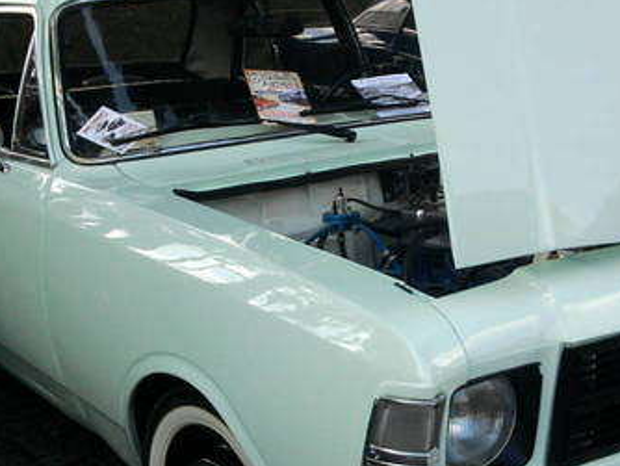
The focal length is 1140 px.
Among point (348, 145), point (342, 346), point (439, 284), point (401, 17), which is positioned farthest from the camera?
point (401, 17)

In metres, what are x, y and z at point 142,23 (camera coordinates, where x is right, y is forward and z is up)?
(-0.60, 4.11, 0.75)

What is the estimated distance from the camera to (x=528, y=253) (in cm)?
260

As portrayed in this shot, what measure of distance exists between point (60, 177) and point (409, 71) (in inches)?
60.0

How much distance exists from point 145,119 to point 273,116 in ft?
1.48

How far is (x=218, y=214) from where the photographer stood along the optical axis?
312 cm

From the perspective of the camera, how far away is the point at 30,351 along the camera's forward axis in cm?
376

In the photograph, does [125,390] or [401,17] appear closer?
[125,390]

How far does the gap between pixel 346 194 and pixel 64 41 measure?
105 centimetres

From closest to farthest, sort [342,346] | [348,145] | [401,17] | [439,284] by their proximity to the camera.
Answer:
1. [342,346]
2. [439,284]
3. [348,145]
4. [401,17]

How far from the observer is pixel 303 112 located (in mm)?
4055

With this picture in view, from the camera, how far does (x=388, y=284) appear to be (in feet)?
8.44

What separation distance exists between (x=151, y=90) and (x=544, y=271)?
1.80 m

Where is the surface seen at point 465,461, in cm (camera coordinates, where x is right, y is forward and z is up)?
(35, 253, -51)

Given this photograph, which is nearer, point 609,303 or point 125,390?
point 609,303

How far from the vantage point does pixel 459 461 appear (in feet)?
8.28

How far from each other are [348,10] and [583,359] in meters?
2.29

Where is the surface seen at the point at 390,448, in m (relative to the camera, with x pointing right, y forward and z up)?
(0.17, 2.37, -0.45)

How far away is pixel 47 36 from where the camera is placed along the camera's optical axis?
3.80m

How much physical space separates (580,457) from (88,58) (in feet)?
7.03

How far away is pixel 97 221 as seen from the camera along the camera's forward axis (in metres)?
3.29

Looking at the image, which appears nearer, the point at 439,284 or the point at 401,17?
the point at 439,284

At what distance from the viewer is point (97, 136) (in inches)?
146
